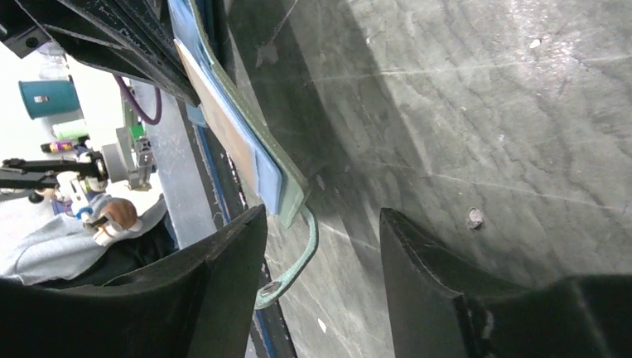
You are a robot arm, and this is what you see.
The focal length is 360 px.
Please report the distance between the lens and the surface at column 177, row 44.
I'd say 5.9 inches.

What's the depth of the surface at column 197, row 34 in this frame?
Maybe 5.4 inches.

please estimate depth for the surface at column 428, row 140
4.8 inches or so.

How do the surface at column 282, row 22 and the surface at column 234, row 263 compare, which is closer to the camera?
I'd say the surface at column 234, row 263.

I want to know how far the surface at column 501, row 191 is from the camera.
Somewhere near 4.1 inches.

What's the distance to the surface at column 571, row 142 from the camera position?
3.3 inches.

